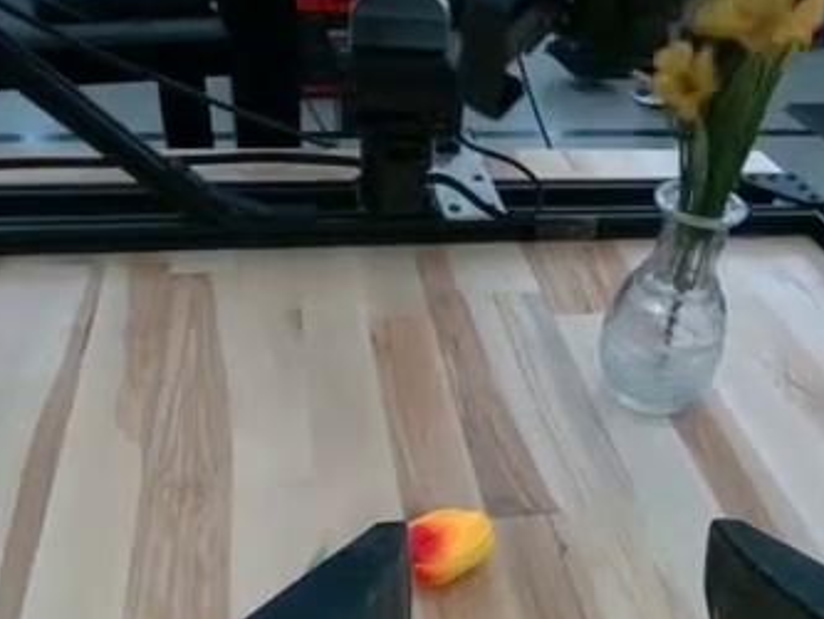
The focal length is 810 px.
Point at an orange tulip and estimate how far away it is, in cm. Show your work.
Pixel: (451, 533)
Edge pixels: (451, 511), (451, 580)
Size in pixels = 580 - 511 = 69 px
Actual size ≈ 3.3 cm
Depth = focal length * actual size / size in pixels = 810 * 3.3 / 69 = 38.7 cm
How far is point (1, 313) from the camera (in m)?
0.531
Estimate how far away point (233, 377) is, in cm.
50.2
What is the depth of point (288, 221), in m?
0.617
